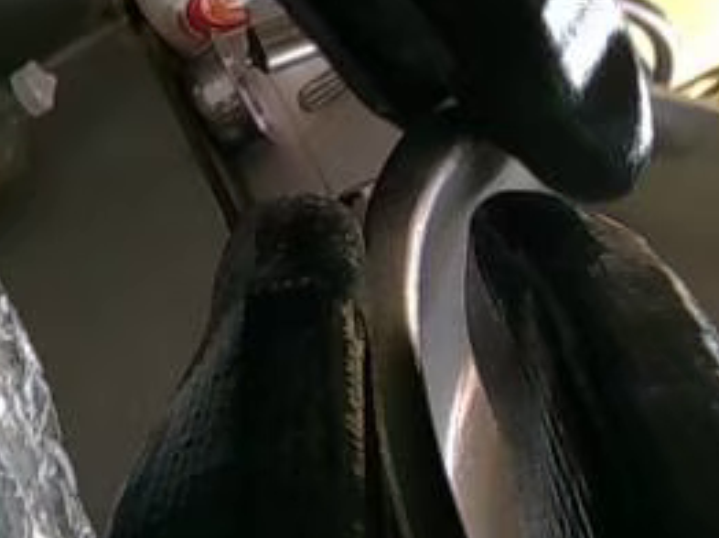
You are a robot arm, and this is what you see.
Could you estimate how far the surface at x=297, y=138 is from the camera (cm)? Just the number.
70.4
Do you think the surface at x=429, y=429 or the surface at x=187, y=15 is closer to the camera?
surface at x=429, y=429
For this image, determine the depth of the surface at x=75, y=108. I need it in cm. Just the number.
69.3
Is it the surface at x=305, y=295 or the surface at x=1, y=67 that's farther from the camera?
surface at x=1, y=67
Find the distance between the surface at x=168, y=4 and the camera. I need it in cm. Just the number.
67.9
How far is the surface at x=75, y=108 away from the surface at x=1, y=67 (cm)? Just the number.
5.3
